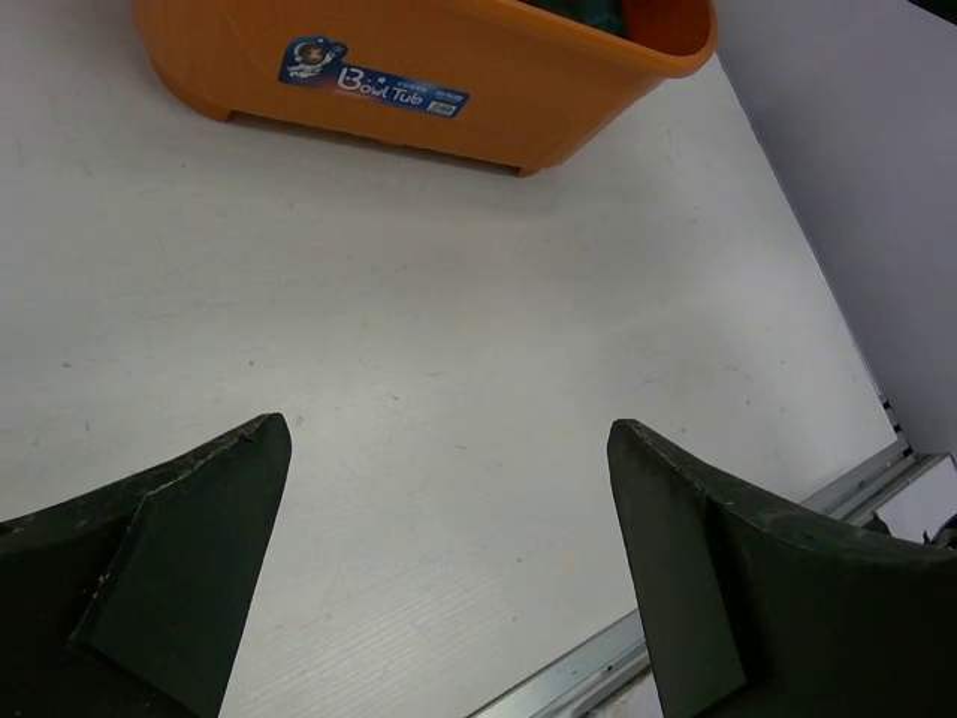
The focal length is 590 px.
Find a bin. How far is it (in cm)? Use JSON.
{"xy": [510, 83], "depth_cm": 37.2}
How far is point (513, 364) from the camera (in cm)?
44.7
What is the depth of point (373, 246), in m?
0.419
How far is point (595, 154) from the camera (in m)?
0.565
